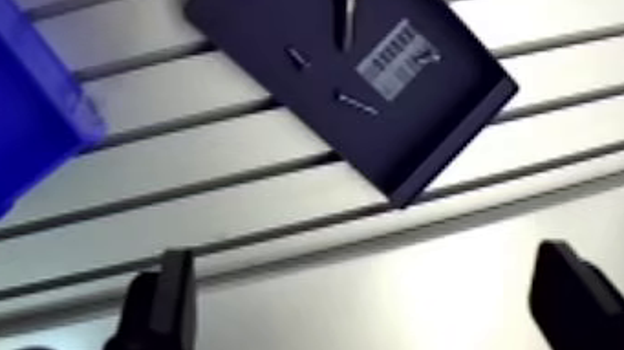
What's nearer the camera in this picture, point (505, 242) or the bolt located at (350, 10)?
bolt located at (350, 10)
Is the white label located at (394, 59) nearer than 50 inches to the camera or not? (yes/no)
Yes
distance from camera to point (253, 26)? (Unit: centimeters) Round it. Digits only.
46
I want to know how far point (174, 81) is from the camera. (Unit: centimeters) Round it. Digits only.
47
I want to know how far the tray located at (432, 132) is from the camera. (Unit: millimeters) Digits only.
513
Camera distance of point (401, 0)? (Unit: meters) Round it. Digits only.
0.47
